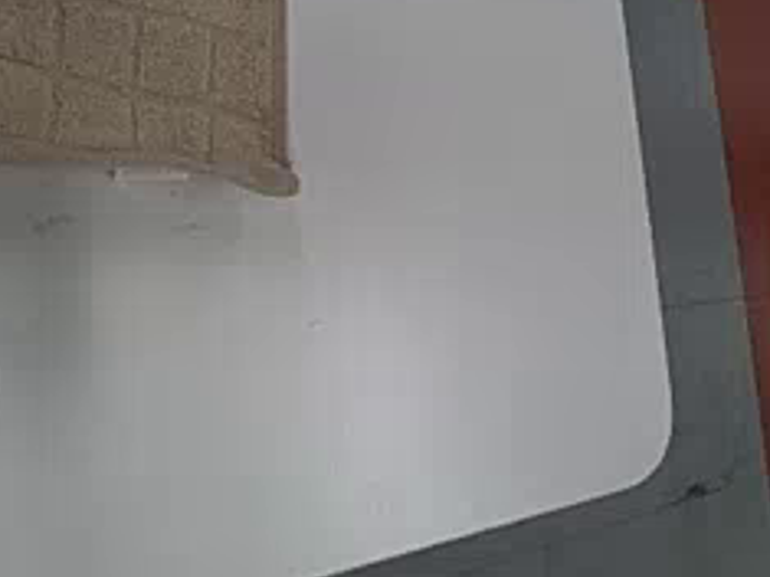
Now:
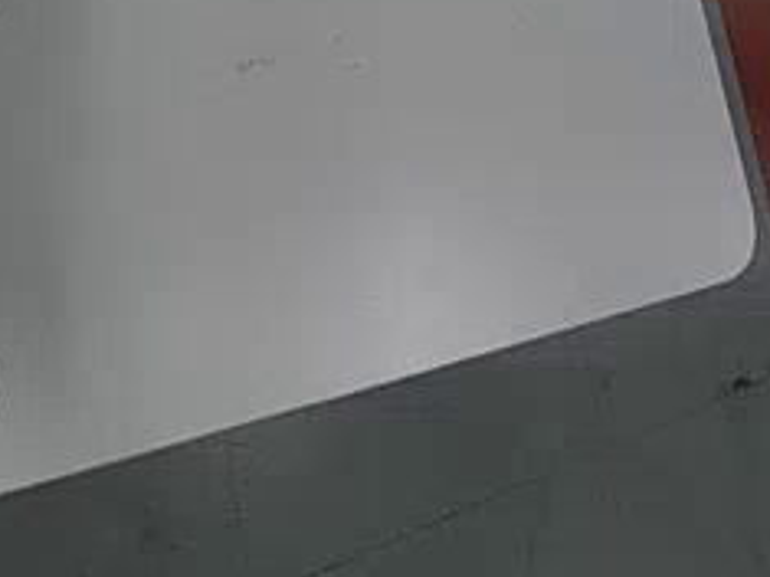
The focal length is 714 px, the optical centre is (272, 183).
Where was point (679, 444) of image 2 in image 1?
[624, 548]
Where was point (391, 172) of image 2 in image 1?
[215, 362]
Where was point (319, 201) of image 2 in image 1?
[112, 399]
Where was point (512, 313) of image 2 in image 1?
[349, 534]
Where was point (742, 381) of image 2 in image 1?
[698, 489]
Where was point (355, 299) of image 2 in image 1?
[141, 521]
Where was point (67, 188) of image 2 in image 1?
out of view
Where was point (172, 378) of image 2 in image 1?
out of view
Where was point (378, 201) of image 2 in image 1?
[192, 399]
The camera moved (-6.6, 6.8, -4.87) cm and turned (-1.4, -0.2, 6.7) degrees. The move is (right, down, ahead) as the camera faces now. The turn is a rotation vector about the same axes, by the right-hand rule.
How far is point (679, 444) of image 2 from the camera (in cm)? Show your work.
Match in image 1: (624, 548)
Lens distortion: small
Without the rotation = (624, 548) rotated by (1.4, 0.2, -6.7) degrees = (662, 484)
Disparity in y = 484 - 444 = 40 px
Pixels from centre = 484 - 183 = 301 px
Depth = (focal length × move down - pixels from centre × move ahead) / disparity = (714 × 6.8 - 301 × (-4.87)) / 40 = (4855.2 - (-1465.87)) / 40 = 6321.07 / 40 = 158.0 cm
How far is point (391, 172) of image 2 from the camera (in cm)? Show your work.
Match in image 1: (215, 362)
Lens distortion: small
Without the rotation = (215, 362) rotated by (1.4, 0.2, -6.7) degrees = (238, 349)
Disparity in y = 349 - 172 = 177 px
Pixels from centre = 349 - 183 = 166 px
Depth = (focal length × move down - pixels from centre × move ahead) / disparity = (714 × 6.8 - 166 × (-4.87)) / 177 = (4855.2 - (-808.42)) / 177 = 5663.62 / 177 = 32.0 cm
